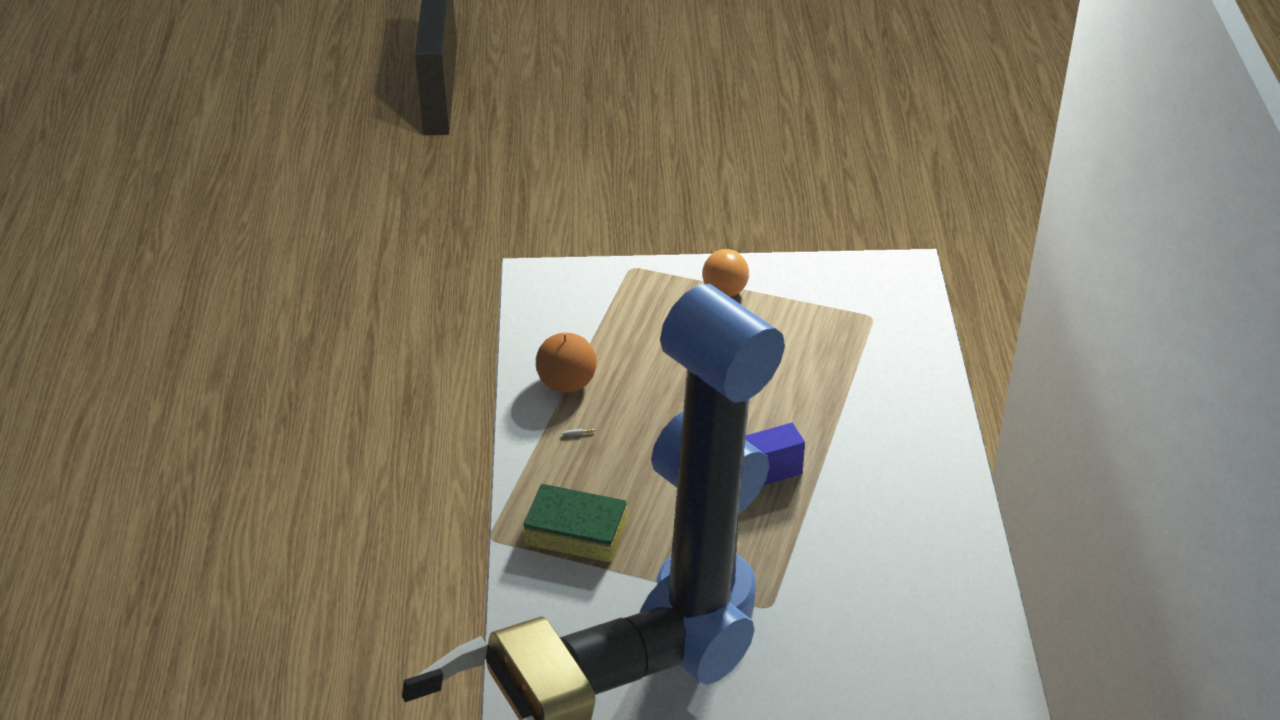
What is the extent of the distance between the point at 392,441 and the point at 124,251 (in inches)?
31.85

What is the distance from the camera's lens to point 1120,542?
1868 millimetres

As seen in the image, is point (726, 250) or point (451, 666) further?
point (726, 250)

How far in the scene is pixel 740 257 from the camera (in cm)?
210.2

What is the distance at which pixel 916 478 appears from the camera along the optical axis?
6.248 ft

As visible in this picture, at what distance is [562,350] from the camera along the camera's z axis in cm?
196.6

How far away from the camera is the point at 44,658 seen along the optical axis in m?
2.83

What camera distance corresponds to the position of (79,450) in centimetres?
317.1

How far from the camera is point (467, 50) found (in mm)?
4139

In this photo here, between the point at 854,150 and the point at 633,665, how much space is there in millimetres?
2405

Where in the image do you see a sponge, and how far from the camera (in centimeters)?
(575, 522), 181.4 centimeters

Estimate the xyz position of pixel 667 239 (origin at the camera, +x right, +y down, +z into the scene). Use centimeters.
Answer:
(5.6, -24.5, 361.2)

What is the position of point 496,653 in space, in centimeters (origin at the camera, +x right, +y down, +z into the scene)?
(-12.8, 26.1, 158.4)

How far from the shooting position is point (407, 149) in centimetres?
384.8

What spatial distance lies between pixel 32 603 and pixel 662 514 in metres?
1.48

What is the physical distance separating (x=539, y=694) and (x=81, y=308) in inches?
86.86

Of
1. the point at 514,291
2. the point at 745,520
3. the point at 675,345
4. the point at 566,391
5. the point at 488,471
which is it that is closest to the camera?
the point at 675,345

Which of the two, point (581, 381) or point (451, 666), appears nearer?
point (451, 666)
